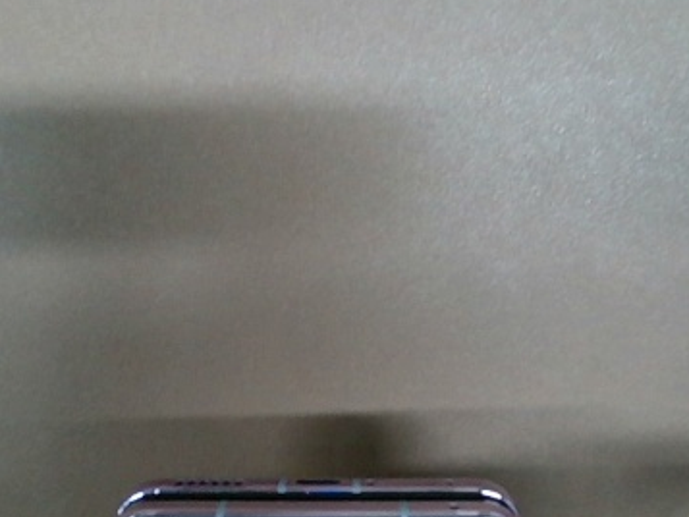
The straight-line distance between the surface at (222,180) and the surface at (383,153) is 0.04 m.
The surface at (398,224) appears at a camera distance of 0.17 m.
From where the picture was taken, the surface at (222,180) is about 0.17 m away.
From where the picture was taken, the surface at (483,220) is about 0.17 m away.
Seen from the camera, the surface at (20,180) lies at a depth of 0.17 m.
